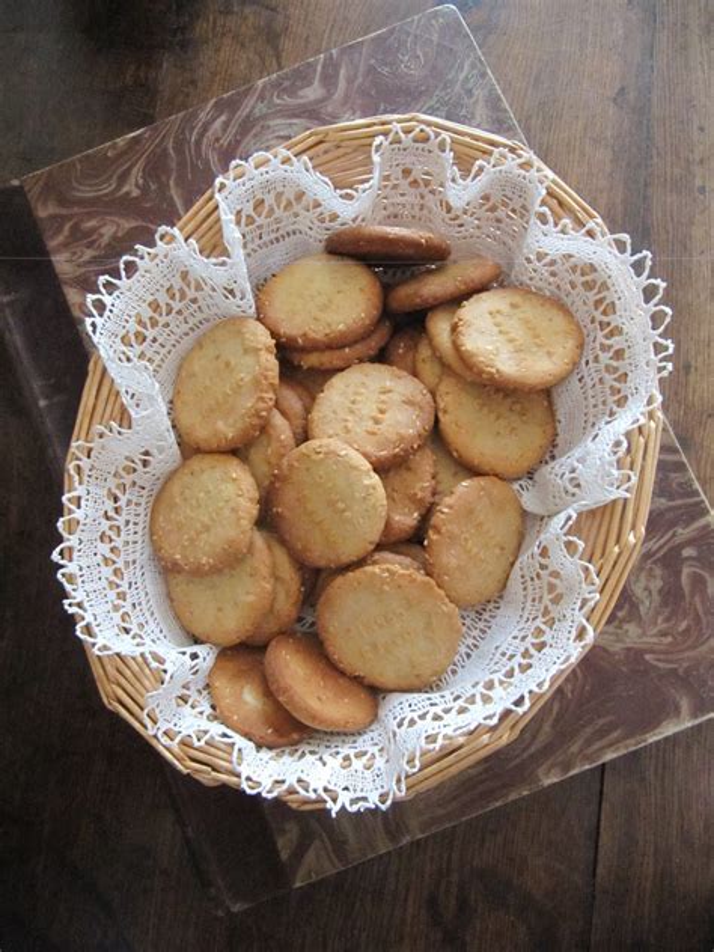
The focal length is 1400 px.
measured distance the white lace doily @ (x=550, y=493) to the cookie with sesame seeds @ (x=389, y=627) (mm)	92
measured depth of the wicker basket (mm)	599
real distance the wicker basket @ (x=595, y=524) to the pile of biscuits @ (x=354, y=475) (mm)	106
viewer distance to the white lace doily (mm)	614
